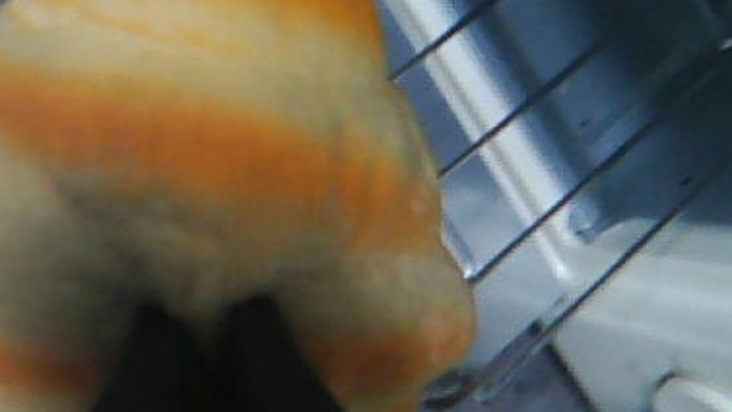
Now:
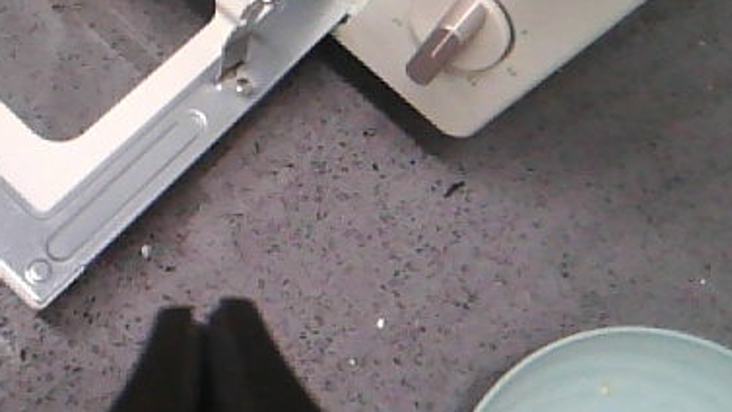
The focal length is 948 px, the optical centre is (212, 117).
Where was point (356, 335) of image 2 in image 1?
out of view
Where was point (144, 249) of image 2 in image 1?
out of view
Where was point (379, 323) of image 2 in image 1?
out of view
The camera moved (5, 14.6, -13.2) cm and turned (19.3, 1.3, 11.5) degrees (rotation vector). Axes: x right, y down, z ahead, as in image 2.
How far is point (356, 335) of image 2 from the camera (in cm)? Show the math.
In image 1: out of view, so can't triangulate
Depth by eye ~ 34.9 cm
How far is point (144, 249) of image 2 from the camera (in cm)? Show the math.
In image 1: out of view, so can't triangulate
Depth by eye ~ 34.1 cm
